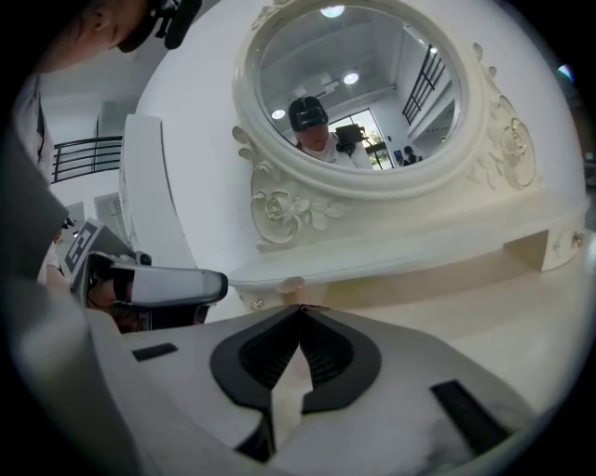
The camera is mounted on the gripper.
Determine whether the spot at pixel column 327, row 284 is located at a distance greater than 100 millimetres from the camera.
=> yes
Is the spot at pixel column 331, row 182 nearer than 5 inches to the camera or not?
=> no
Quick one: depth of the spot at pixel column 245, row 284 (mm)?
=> 213
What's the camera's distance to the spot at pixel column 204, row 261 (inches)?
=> 25.7
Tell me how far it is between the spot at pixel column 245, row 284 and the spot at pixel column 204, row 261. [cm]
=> 60.5
